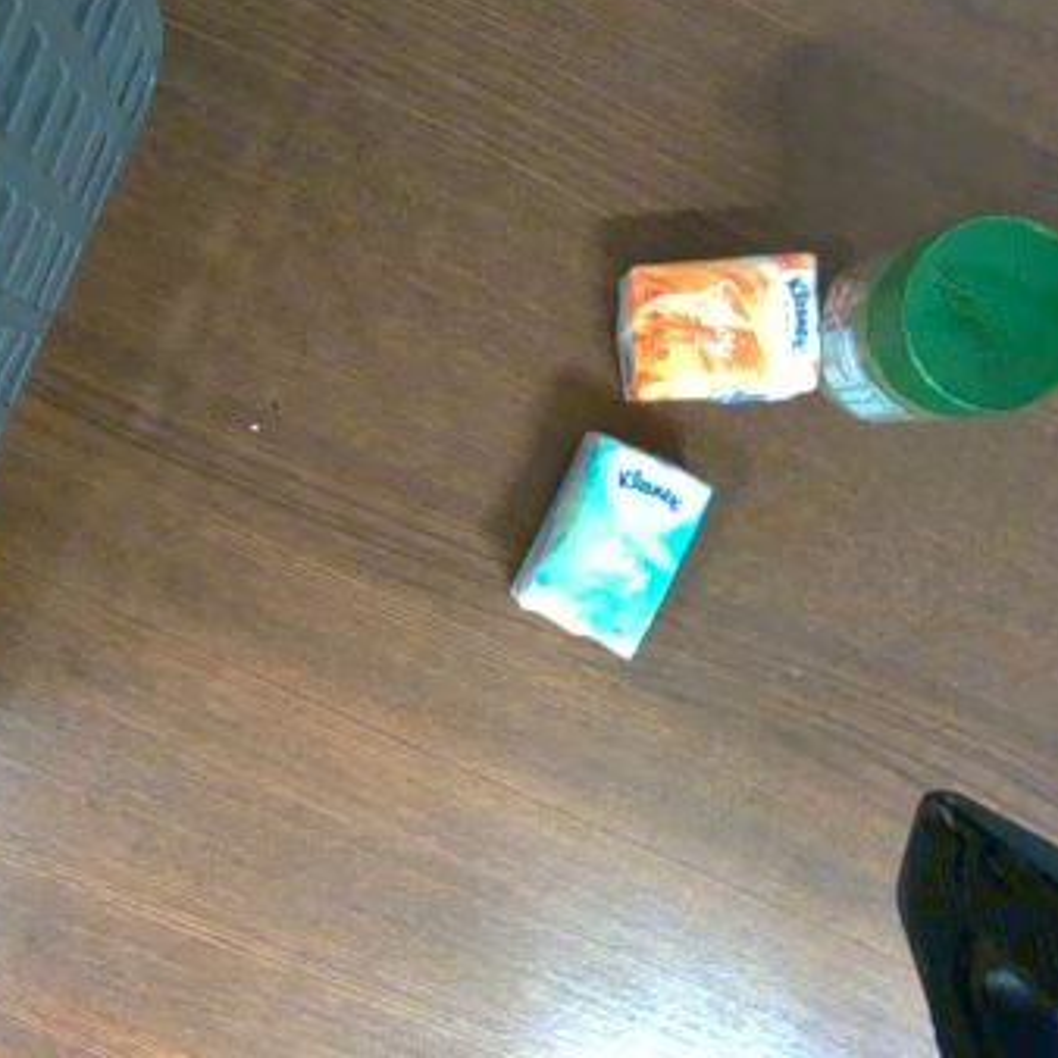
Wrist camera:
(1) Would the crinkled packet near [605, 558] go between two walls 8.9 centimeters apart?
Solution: Yes.
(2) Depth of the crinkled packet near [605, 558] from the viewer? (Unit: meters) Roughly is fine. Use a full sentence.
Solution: From where the picture was taken, the crinkled packet near [605, 558] is about 0.39 meters away.
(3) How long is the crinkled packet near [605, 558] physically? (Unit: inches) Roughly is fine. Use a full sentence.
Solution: The true length of the crinkled packet near [605, 558], not its pixel size, is 3 inches.
